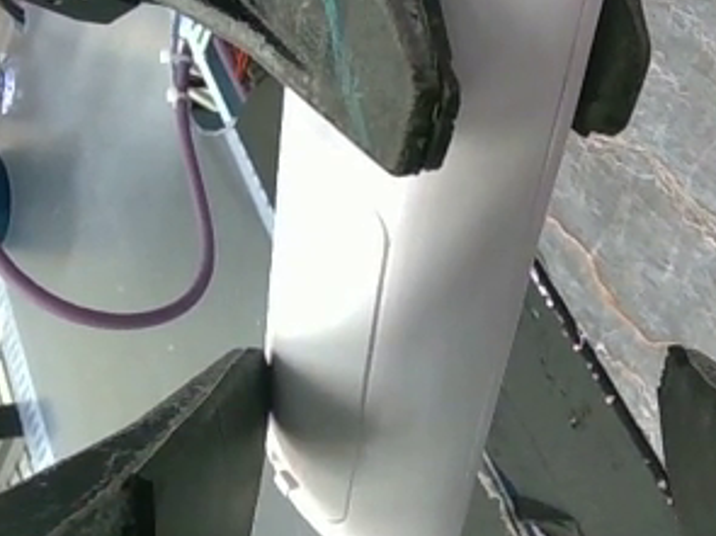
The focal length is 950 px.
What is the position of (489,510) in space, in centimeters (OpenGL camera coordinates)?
(5.0, -9.1, -35.6)

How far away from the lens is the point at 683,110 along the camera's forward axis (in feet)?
0.929

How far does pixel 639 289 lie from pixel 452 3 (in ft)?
0.731

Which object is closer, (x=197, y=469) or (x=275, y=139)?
(x=197, y=469)

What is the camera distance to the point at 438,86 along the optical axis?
8.9cm

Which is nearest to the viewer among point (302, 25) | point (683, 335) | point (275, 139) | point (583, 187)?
point (302, 25)

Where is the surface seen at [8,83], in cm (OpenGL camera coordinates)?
(-27.6, 14.8, -79.3)

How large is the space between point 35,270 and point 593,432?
1.788ft

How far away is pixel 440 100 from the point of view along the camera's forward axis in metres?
0.090

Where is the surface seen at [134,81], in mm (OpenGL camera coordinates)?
(-135, 115, -598)

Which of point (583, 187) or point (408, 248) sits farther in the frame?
point (583, 187)

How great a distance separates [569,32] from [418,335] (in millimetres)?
44

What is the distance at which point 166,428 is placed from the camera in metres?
0.112

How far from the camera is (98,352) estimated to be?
25.89 inches

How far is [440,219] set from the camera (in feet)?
0.366

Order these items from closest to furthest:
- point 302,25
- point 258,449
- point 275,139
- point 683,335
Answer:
point 302,25, point 258,449, point 683,335, point 275,139

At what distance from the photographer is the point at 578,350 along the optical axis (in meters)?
0.321

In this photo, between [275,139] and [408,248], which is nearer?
[408,248]

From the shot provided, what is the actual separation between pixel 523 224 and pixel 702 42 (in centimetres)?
19.4

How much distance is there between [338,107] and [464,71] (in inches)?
0.55

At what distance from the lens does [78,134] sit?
2.211 feet

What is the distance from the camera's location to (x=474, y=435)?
0.135 meters

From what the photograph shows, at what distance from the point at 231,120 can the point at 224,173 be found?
0.029m
